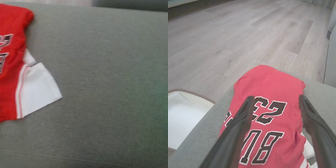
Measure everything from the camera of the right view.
The camera sees the garment at (268,84) at a depth of 33.3 centimeters.
The wooden floor at (219,42) is at a depth of 123.6 centimeters.
The z-distance from the camera to the spot at (176,103) is 63.7 centimeters.
Between the spot at (185,41) and the spot at (312,83), the lens is nearest to the spot at (312,83).
The camera sees the spot at (328,22) at a depth of 190.2 centimeters.
The real-world distance between the spot at (176,103) and the garment at (268,84) is approximately 52.9 centimeters.
The estimated distance from the wooden floor at (219,42) to the spot at (279,128) is 120.6 centimeters.
